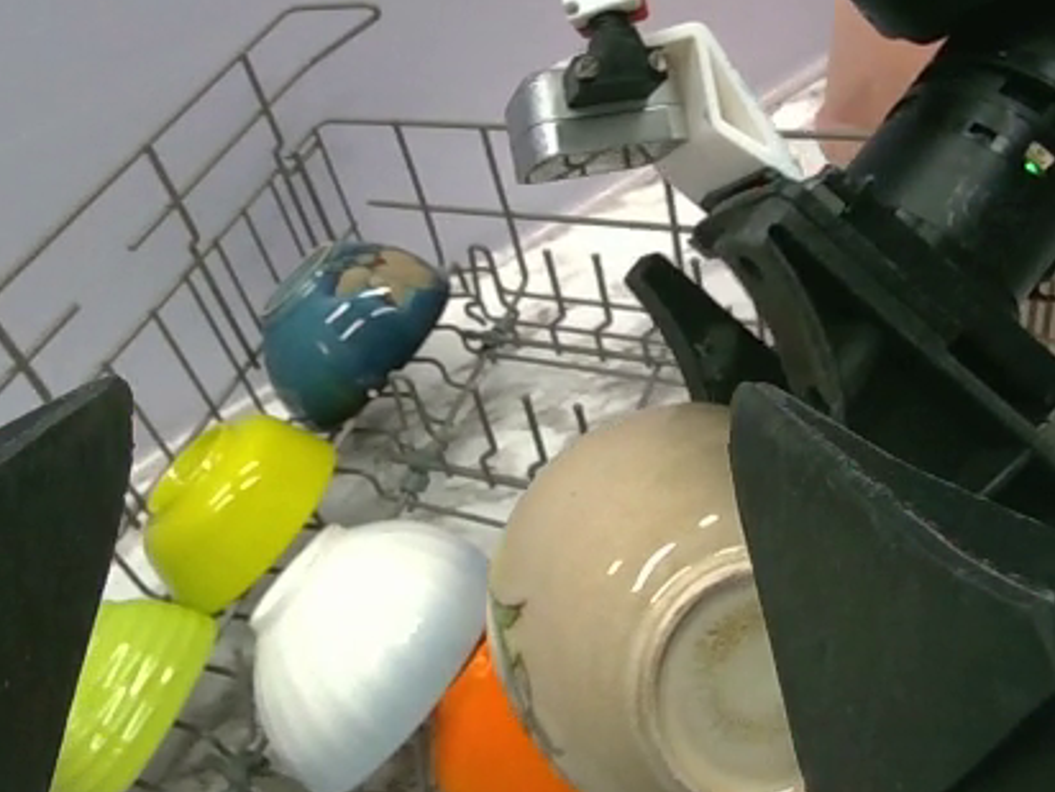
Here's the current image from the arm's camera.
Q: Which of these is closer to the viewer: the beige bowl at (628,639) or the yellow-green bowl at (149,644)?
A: The beige bowl
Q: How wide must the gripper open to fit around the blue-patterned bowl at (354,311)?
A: ~11 centimeters
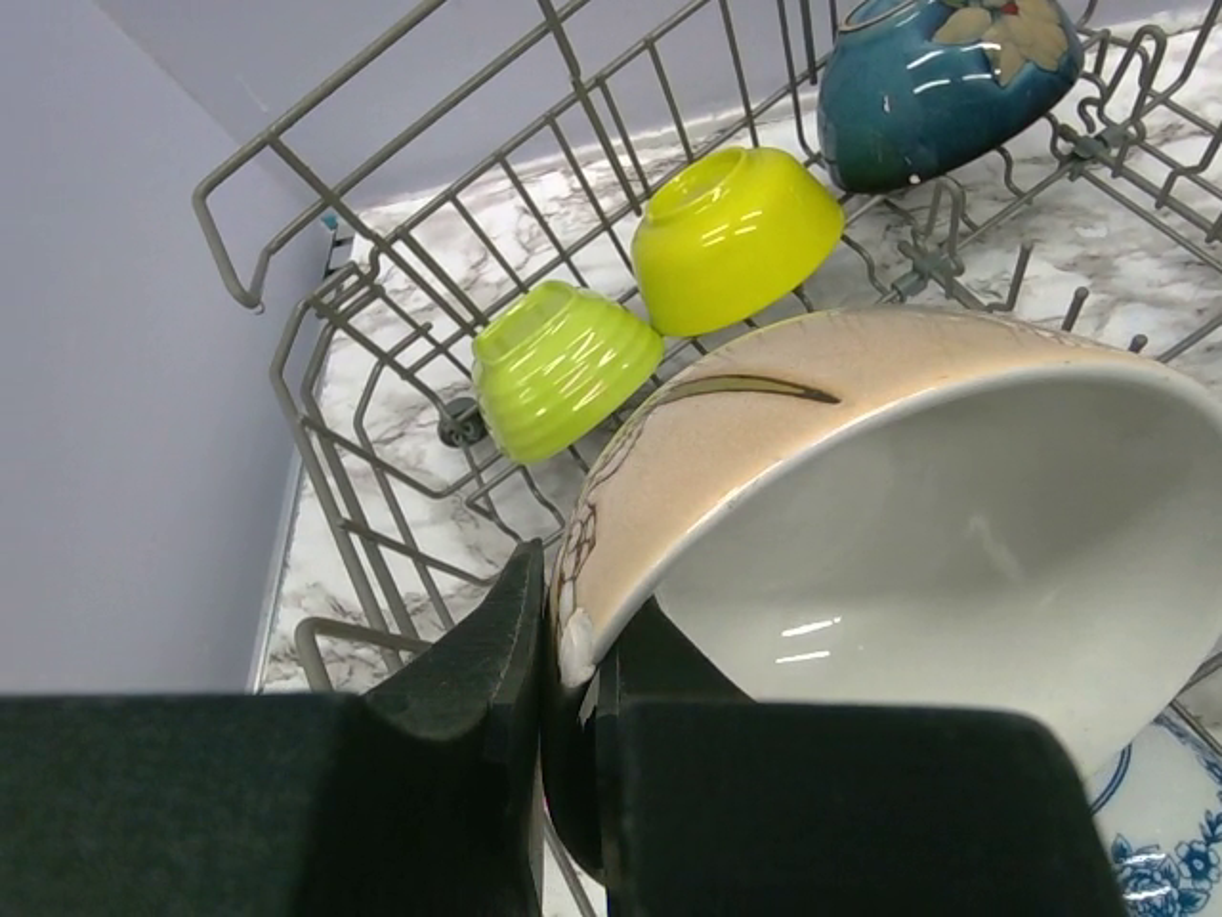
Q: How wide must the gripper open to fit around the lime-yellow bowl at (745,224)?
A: ~10 centimeters
